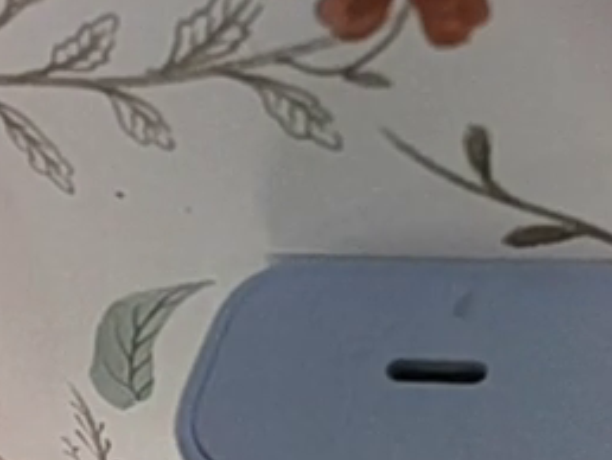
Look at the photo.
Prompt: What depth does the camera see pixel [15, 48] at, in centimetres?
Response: roughly 7.3 centimetres

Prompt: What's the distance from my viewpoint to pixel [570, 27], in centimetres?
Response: roughly 5.8 centimetres

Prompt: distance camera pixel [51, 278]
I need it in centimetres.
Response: roughly 9.4 centimetres

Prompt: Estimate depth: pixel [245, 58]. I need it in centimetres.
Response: roughly 6.7 centimetres

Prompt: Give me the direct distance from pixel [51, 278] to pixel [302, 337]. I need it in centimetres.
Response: roughly 3.7 centimetres

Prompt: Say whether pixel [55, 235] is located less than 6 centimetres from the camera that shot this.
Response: no

